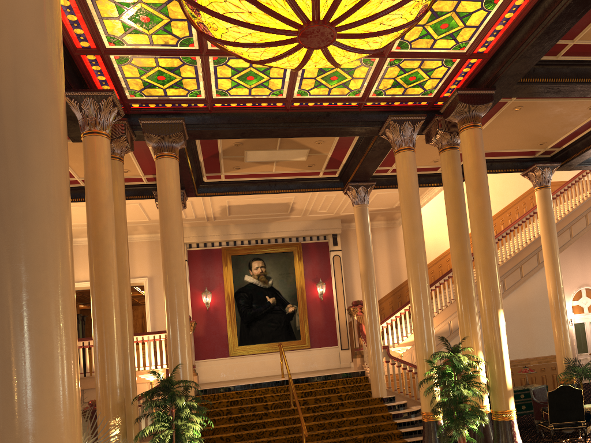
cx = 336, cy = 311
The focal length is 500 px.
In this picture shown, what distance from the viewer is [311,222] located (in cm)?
1606

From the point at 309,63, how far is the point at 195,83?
6.56 feet

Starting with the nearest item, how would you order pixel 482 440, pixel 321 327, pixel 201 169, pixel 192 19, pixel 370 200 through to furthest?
pixel 192 19 < pixel 482 440 < pixel 201 169 < pixel 370 200 < pixel 321 327

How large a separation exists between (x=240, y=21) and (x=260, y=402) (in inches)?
309

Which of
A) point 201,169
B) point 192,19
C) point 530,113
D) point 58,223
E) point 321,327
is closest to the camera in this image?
point 58,223

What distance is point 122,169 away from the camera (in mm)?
7756

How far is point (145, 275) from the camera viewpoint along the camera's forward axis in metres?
15.6

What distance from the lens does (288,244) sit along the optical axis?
16.2m

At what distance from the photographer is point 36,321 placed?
2066 mm

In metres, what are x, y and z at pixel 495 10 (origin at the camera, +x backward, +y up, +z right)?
(-6.41, 3.84, 2.00)

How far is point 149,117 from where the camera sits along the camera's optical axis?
762 cm

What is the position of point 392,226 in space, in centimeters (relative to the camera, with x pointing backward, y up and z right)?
(-1723, 290, 194)

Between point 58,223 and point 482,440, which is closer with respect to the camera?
point 58,223

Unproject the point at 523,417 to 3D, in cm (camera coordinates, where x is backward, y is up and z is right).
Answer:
(-1211, -258, 459)

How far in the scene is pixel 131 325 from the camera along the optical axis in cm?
754

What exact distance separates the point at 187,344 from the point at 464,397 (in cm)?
423

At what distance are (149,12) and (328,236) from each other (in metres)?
11.0

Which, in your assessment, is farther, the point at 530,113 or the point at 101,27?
the point at 530,113

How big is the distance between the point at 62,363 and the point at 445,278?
39.2 ft

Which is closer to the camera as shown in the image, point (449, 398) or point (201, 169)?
point (449, 398)

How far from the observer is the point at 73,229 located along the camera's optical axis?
14348 millimetres

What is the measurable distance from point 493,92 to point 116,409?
7183 millimetres

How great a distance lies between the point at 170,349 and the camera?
24.8 ft
